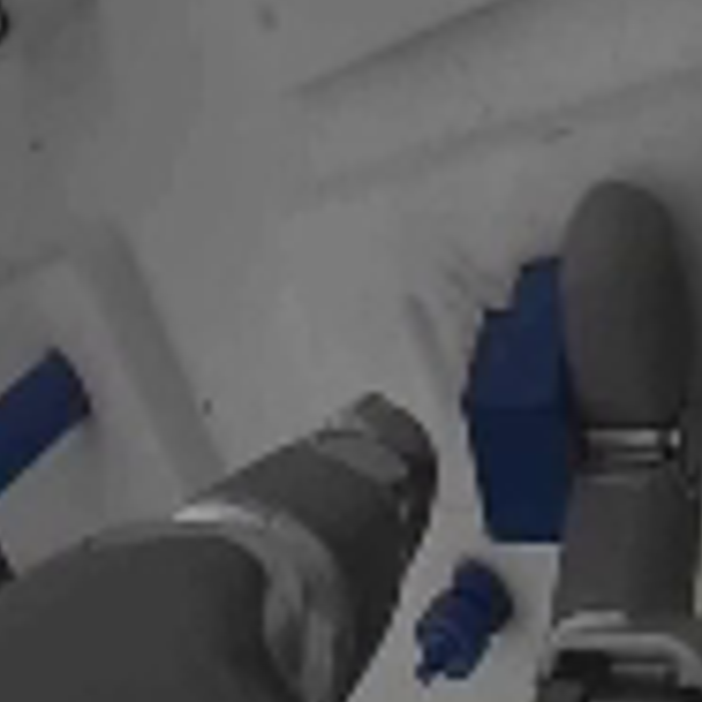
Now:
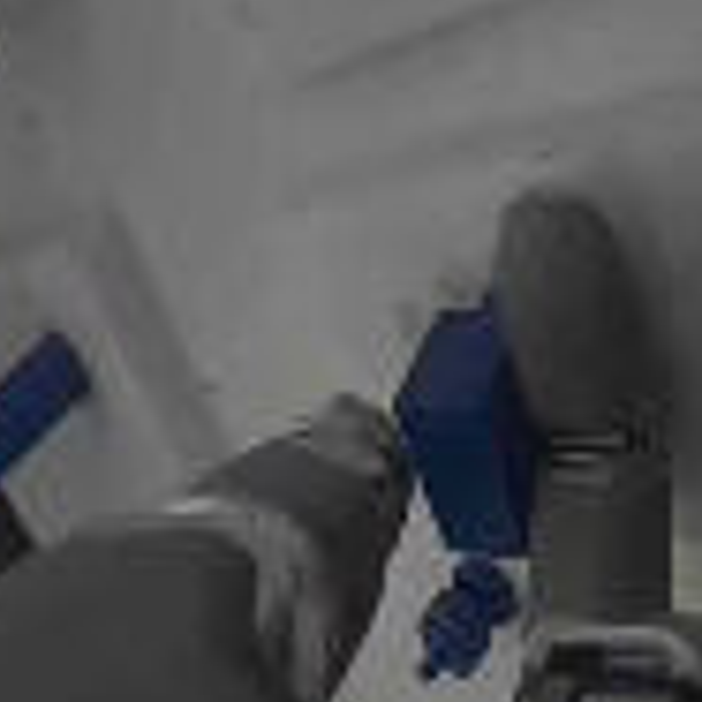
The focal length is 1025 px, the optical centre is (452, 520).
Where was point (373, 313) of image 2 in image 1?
[381, 314]
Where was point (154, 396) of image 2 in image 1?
[154, 412]
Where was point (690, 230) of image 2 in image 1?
[694, 204]
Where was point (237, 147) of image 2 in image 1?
[248, 157]
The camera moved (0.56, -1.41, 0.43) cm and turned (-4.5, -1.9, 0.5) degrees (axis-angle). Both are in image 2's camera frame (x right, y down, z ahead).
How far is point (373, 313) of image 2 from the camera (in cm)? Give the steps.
Same point in image 1: (381, 314)
Lens distortion: too large to triangulate
Depth ~ 15.7 cm
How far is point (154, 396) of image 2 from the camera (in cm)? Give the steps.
Same point in image 1: (154, 412)
Lens distortion: too large to triangulate
Depth ~ 21.9 cm
